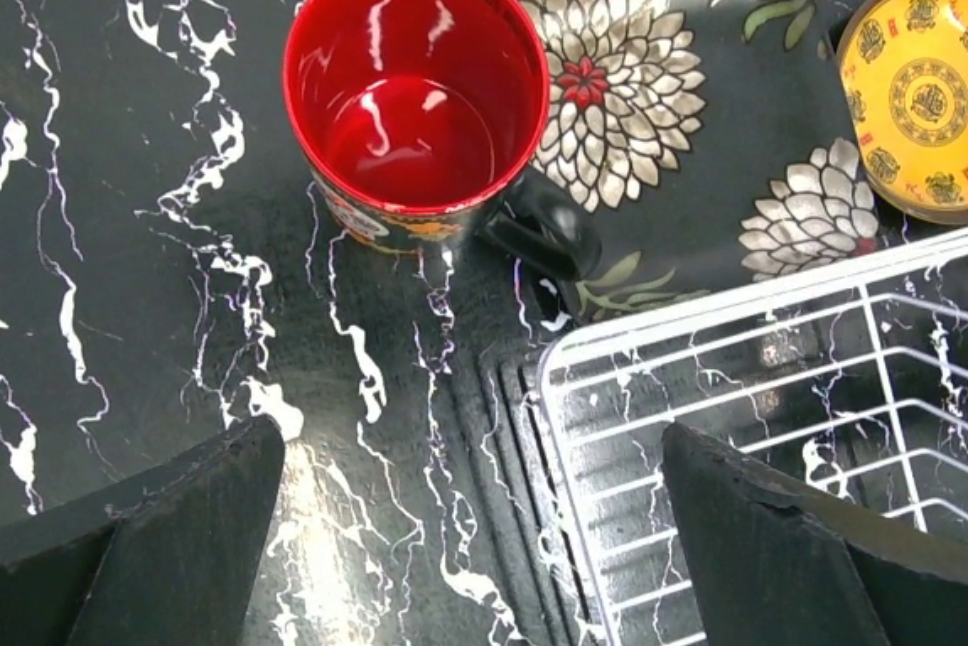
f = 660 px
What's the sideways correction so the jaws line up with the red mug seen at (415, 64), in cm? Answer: 3 centimeters left or so.
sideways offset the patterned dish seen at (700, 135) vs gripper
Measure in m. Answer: 0.13 meters right, approximately.
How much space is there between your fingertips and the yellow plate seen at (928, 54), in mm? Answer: Around 425 millimeters to the yellow plate seen at (928, 54).
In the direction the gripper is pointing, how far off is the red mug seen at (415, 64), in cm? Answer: About 24 centimeters, forward only.
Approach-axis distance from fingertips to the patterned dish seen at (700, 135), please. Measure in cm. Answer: 26 centimeters from the fingertips.
